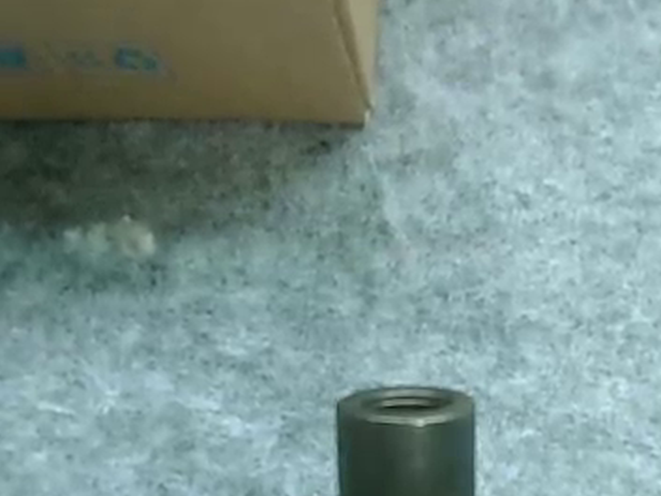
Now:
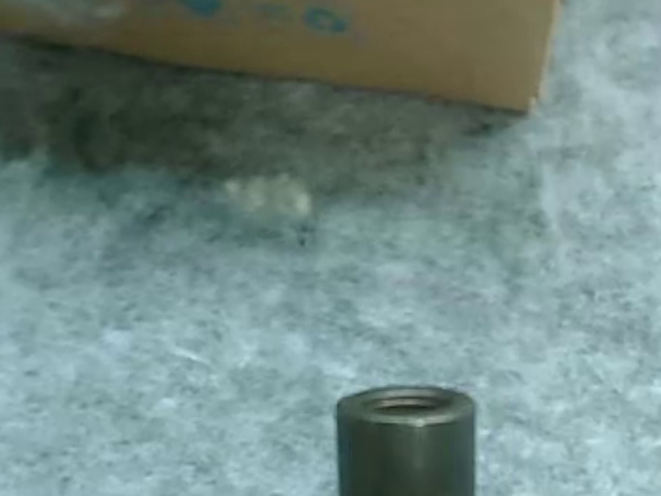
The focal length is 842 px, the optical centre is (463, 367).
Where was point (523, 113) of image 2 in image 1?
[359, 125]
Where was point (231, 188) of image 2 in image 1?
[72, 237]
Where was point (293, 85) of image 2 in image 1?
[132, 125]
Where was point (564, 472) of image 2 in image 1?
hidden
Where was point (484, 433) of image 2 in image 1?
hidden
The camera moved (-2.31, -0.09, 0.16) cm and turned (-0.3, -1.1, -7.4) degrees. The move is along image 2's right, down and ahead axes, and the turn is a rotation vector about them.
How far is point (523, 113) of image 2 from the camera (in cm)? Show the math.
Same point in image 1: (359, 125)
Lens distortion: small
Corrected for the turn = (359, 125) rotated by (0.3, 1.1, 7.4) degrees = (407, 110)
Disparity in x = 407 - 523 = -116 px
Pixels from centre = 407 - 463 = -56 px
Depth = (focal length * move right - pixels from centre * move ahead) / disparity = (842 * (-2.31) - (-56) * 0.16) / (-116) = (-1945.02 - (-8.96)) / (-116) = -1936.06 / (-116) = 16.7 cm
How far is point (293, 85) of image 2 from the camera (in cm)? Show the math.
Same point in image 1: (132, 125)
Lens distortion: small
Corrected for the turn = (132, 125) rotated by (0.3, 1.1, 7.4) degrees = (184, 83)
Disparity in x = 184 - 293 = -109 px
Pixels from centre = 184 - 463 = -279 px
Depth = (focal length * move right - pixels from centre * move ahead) / disparity = (842 * (-2.31) - (-279) * 0.16) / (-109) = (-1945.02 - (-44.64)) / (-109) = -1900.38 / (-109) = 17.4 cm
